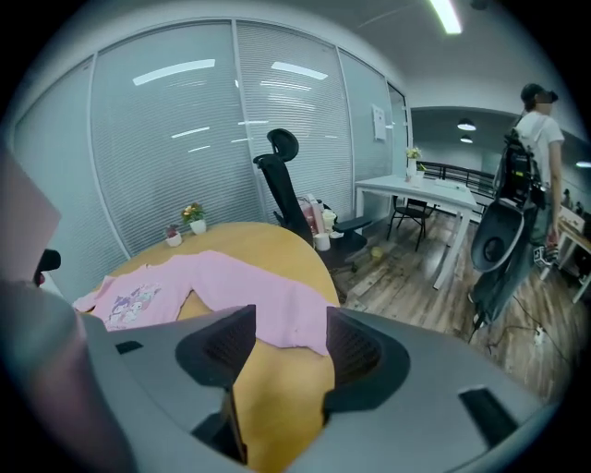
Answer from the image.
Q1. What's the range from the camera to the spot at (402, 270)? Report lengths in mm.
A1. The camera is 1124 mm from the spot at (402, 270).

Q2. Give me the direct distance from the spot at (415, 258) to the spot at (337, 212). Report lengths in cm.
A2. Estimated: 100.7 cm.

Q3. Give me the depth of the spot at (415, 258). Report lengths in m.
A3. I'd say 1.216 m.

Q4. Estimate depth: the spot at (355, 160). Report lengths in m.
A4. I'd say 1.399 m.

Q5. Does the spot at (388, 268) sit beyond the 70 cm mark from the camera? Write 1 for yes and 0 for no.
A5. 1

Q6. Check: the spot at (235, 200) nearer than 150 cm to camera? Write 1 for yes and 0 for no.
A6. 1

